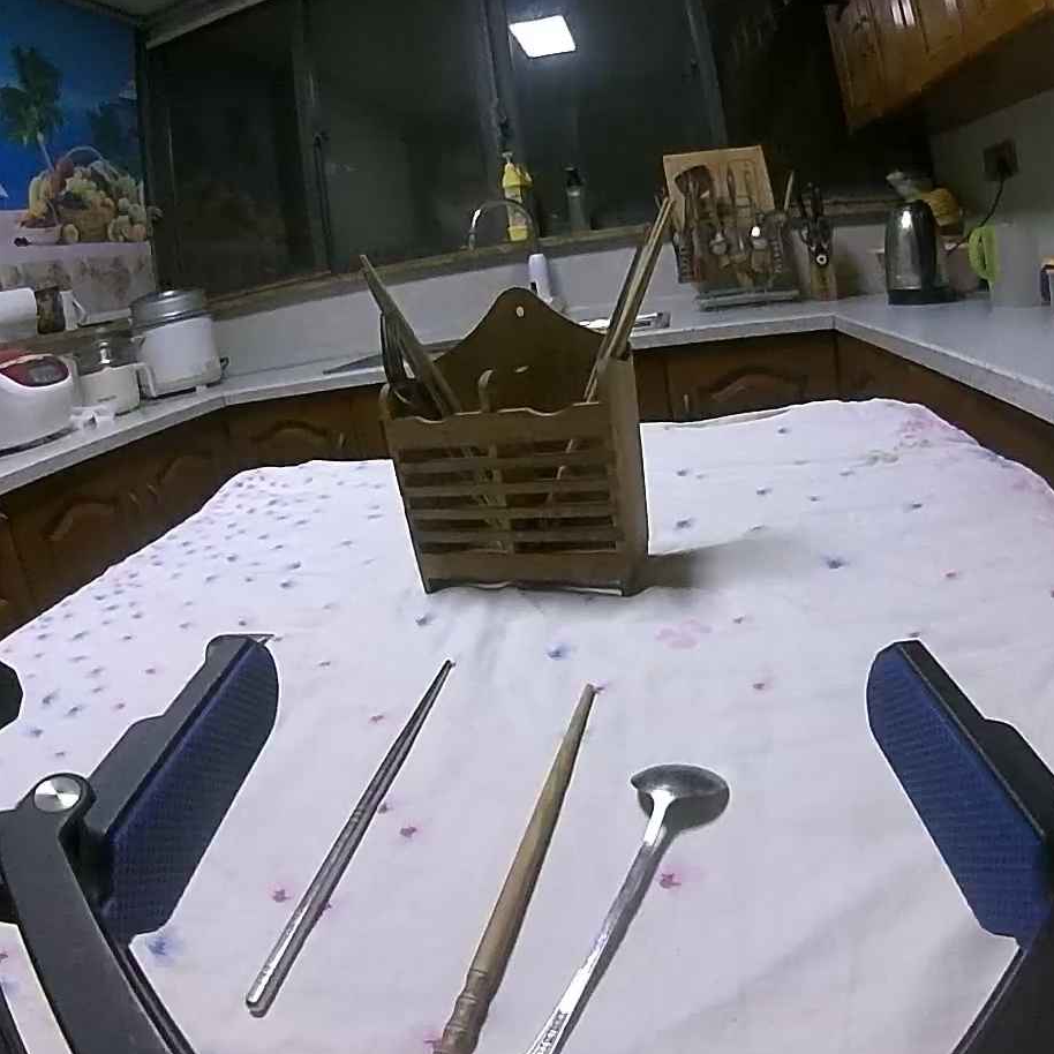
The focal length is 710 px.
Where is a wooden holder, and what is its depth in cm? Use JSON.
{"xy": [524, 486], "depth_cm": 42.3}
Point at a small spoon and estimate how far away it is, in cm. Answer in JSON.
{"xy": [677, 798], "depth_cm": 23.2}
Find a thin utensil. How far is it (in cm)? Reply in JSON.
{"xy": [484, 965], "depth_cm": 16.5}
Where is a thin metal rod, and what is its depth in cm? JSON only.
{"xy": [331, 872], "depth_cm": 21.1}
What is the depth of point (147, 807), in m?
0.064
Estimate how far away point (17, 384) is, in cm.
115.4
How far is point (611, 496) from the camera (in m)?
0.410
